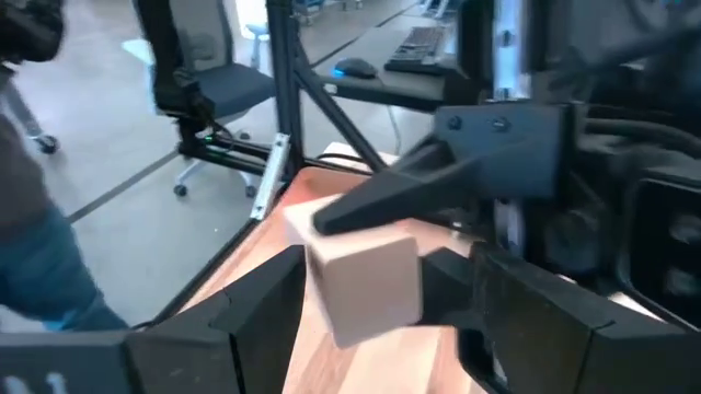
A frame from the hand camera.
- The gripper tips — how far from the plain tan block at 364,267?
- Around 0.008 m.
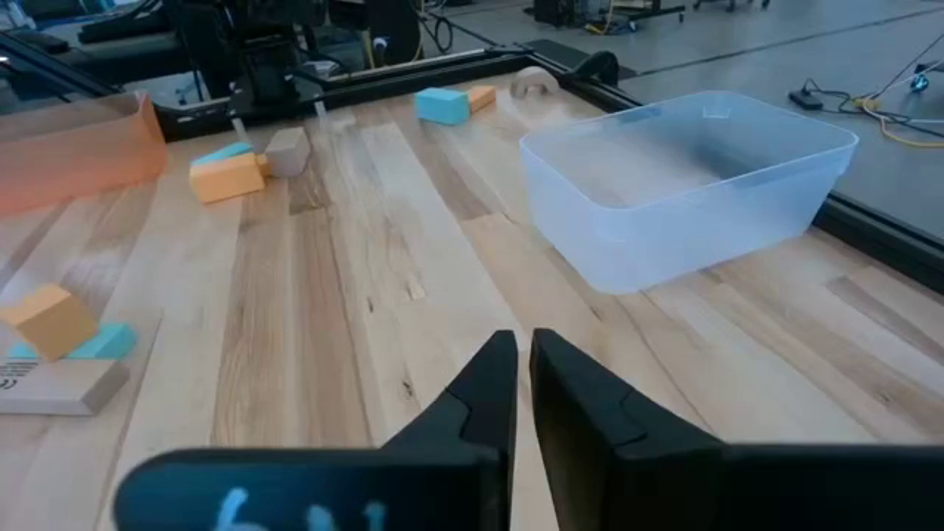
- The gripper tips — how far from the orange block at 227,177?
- Around 0.447 m.
